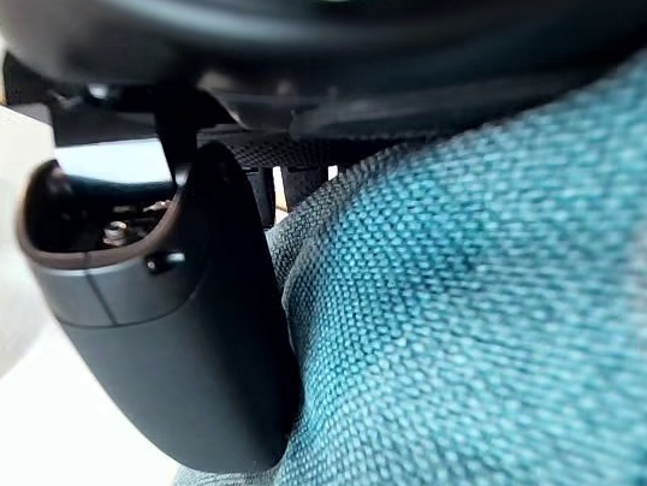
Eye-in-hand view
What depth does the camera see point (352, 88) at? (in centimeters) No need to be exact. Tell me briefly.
5 centimeters from the camera.

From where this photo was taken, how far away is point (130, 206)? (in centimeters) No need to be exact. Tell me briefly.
6 centimeters.

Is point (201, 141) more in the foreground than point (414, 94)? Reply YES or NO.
NO

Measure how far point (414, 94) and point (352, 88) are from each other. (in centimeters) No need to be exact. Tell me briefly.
roughly 1 centimeter

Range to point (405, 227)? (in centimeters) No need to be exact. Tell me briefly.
Close to 6 centimeters.

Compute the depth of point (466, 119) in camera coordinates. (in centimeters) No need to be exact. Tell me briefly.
Roughly 6 centimeters.

